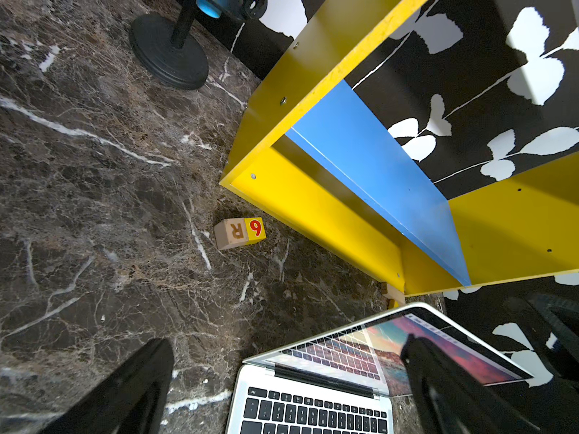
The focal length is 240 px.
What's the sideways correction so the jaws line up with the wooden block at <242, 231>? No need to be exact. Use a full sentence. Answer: The off-center distance of the wooden block at <242, 231> from the gripper centerline is 6 cm left.
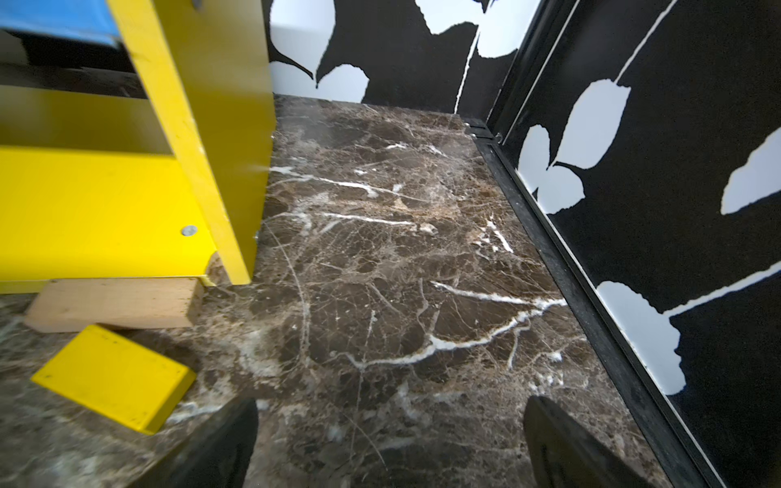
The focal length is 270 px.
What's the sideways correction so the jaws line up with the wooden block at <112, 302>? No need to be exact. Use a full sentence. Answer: The off-center distance of the wooden block at <112, 302> from the gripper centerline is 16 cm left.
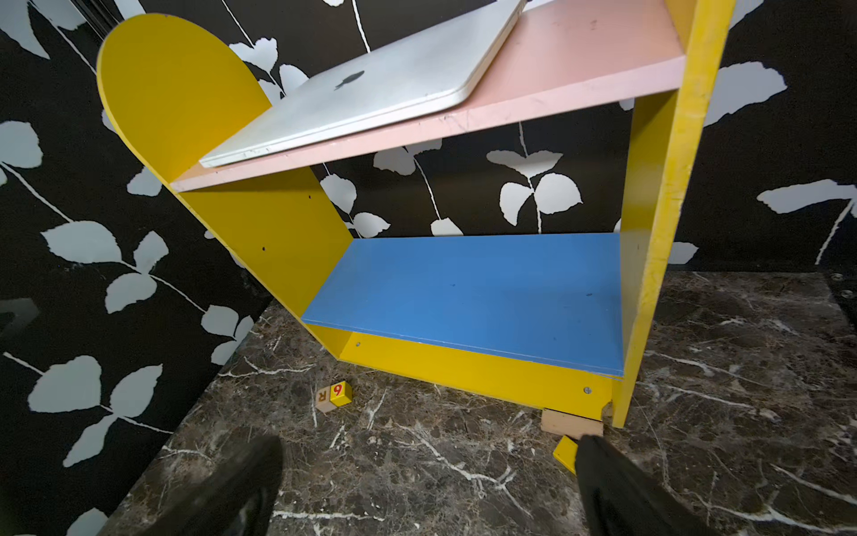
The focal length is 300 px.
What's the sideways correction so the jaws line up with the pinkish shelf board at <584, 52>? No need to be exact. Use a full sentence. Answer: The off-center distance of the pinkish shelf board at <584, 52> from the gripper centerline is 9 cm right.
